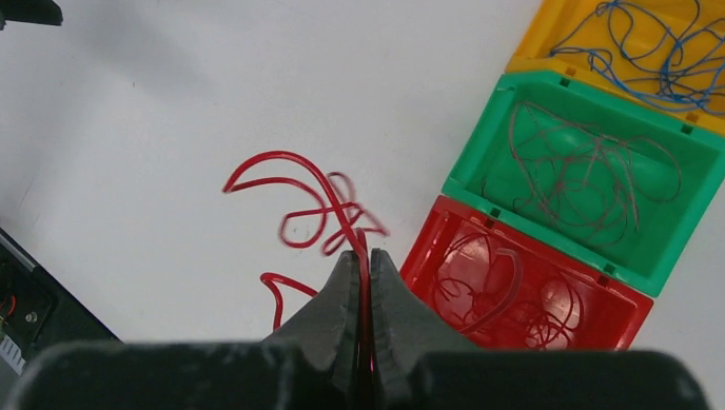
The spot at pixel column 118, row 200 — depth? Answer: ~22.7 inches
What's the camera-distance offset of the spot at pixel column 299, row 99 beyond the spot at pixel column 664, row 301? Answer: ~5.3 inches
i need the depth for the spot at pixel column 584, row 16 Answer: ~16.2 inches
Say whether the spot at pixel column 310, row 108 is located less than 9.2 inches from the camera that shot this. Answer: No
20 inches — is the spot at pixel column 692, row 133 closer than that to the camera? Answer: Yes
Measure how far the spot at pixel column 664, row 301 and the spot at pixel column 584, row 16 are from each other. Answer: ~10.3 inches
